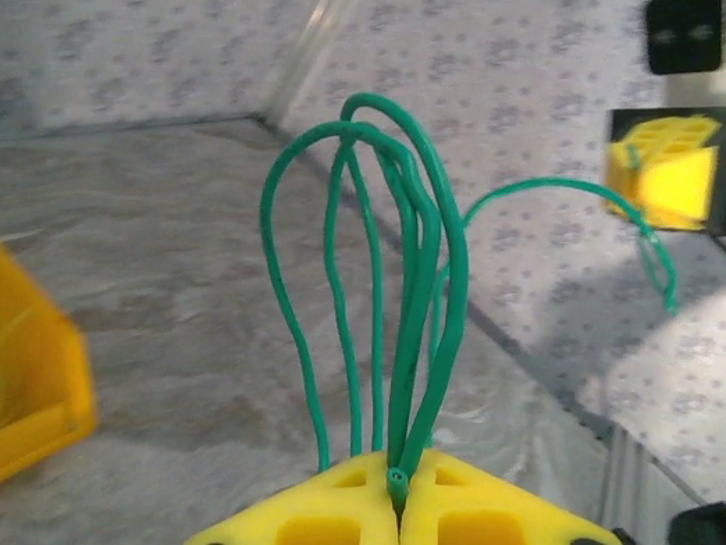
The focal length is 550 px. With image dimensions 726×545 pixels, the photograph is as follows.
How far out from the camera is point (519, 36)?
2.351ft

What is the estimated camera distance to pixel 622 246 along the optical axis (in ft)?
2.401

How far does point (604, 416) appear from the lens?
31.95 inches

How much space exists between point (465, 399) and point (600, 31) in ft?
1.600

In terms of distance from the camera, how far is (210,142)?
740mm

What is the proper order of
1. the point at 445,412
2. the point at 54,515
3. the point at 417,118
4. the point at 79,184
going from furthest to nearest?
the point at 417,118
the point at 445,412
the point at 79,184
the point at 54,515

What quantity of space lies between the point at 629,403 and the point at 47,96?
0.838 metres

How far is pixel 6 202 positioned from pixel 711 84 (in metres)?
0.542

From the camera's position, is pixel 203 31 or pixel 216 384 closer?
pixel 216 384

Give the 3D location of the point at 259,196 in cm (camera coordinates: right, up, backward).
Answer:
(-13.3, 9.7, -71.1)

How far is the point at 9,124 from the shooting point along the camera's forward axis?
1.824 ft

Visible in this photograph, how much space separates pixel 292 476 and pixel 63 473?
0.549 ft

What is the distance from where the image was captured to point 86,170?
1.880ft

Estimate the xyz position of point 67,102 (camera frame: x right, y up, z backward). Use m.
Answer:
(-0.315, 0.182, -0.593)

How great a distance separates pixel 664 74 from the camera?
0.293m

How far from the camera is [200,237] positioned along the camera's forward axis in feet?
1.948

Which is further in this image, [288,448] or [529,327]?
[529,327]

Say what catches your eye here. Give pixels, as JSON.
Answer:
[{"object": "teal-green cable", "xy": [408, 363]}]
